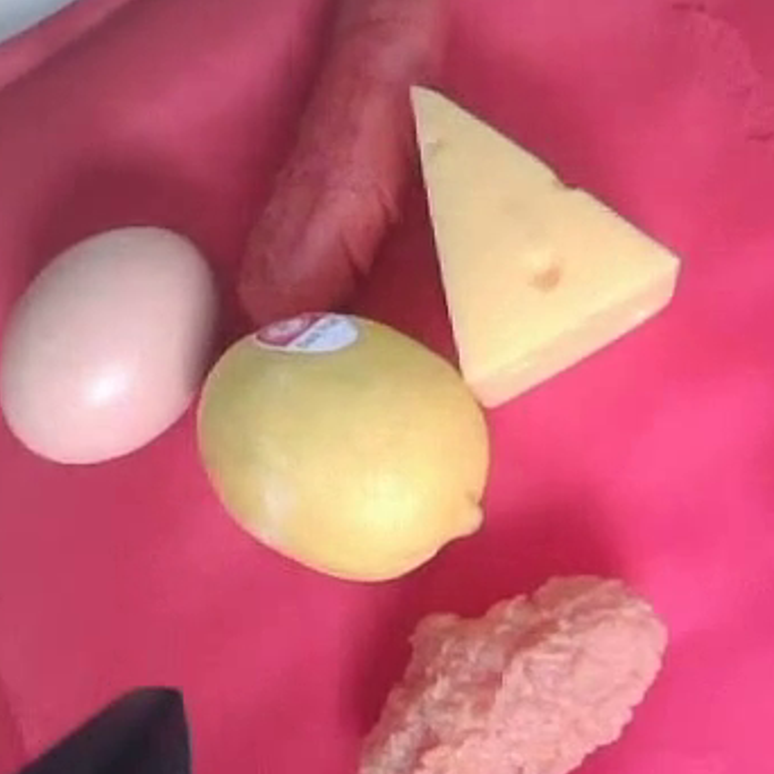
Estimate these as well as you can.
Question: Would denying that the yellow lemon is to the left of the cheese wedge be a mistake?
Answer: Yes.

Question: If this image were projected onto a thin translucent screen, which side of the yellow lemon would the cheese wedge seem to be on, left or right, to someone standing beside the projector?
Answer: Right.

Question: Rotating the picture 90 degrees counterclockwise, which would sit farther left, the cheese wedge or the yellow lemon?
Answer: The cheese wedge.

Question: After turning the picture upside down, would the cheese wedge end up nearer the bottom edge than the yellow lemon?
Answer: Yes.

